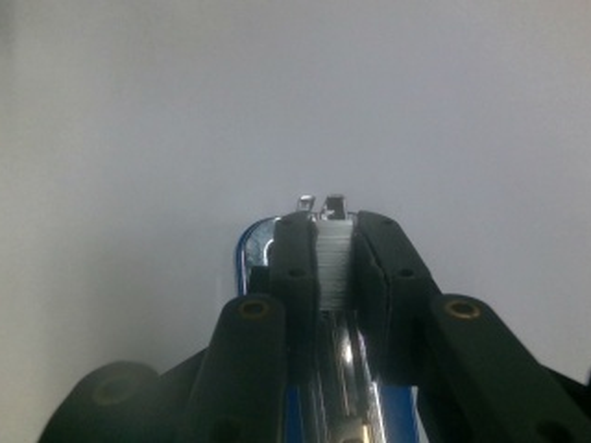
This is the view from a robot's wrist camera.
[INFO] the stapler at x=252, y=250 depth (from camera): 13 cm
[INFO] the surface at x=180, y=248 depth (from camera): 16 cm
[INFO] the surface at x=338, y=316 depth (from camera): 10 cm
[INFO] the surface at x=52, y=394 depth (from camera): 14 cm
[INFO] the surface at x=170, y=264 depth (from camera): 16 cm
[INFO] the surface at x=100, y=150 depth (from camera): 17 cm
